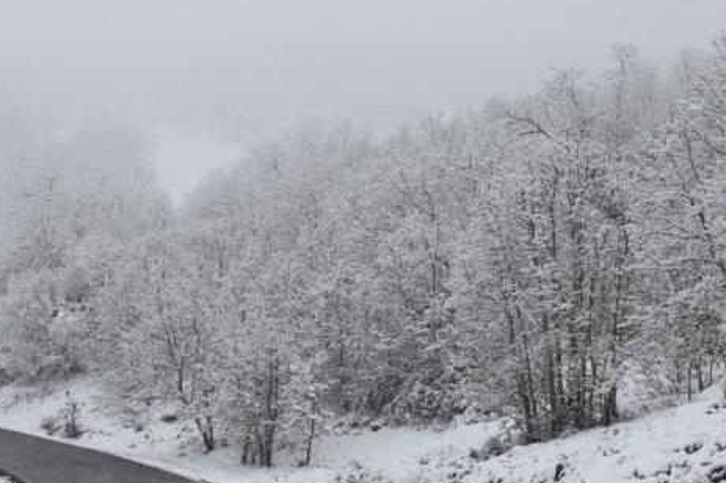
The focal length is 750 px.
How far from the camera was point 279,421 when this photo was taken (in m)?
28.6

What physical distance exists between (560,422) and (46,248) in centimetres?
5090

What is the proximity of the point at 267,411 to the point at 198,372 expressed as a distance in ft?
19.9

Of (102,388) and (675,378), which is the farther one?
(102,388)

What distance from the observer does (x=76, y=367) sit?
175 ft

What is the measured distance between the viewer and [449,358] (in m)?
31.0

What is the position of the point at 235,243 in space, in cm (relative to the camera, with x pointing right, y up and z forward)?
(-980, -21, 5732)

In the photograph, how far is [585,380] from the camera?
18691mm

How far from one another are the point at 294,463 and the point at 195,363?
7.74m

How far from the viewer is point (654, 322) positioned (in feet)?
59.8

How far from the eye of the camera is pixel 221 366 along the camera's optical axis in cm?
3115

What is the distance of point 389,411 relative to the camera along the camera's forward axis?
114ft

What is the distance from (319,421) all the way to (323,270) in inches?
571

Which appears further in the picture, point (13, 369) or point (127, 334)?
point (13, 369)

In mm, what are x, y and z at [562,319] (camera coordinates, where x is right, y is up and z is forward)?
(5039, -1997, 19407)

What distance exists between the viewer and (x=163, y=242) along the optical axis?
2215 inches

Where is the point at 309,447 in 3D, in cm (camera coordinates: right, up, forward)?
(-204, -784, 2807)

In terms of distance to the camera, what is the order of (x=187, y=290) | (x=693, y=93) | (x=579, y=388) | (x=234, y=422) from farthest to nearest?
(x=187, y=290) → (x=234, y=422) → (x=693, y=93) → (x=579, y=388)

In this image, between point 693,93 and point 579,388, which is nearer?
point 579,388

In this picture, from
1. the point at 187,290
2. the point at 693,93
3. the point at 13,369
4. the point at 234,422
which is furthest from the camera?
the point at 13,369

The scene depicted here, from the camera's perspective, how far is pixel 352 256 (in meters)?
41.1

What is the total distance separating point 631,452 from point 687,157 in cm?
1122

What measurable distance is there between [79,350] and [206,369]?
77.8 ft
